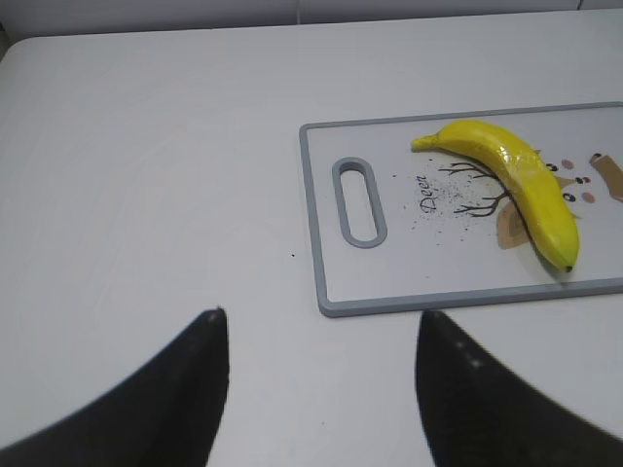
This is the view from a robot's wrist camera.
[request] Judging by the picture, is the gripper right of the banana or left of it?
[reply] Left
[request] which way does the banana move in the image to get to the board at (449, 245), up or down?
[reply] Down
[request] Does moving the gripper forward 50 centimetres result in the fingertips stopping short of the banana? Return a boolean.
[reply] False
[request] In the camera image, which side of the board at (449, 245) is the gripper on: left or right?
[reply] Left
